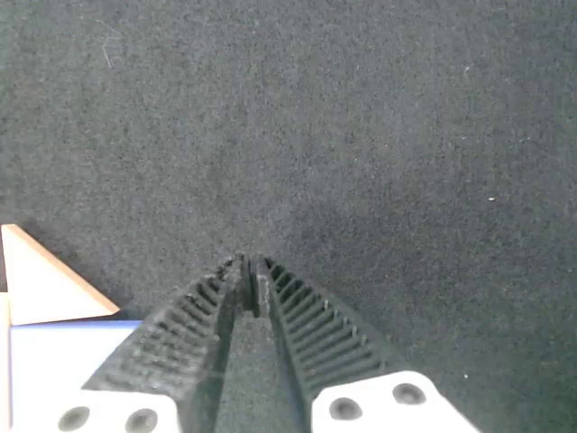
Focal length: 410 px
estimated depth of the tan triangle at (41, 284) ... 142 mm
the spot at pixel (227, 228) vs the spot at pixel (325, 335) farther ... The spot at pixel (227, 228)
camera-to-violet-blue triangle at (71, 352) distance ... 141 mm
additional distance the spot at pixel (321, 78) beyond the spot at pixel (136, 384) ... 64 mm
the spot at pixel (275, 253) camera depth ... 147 mm
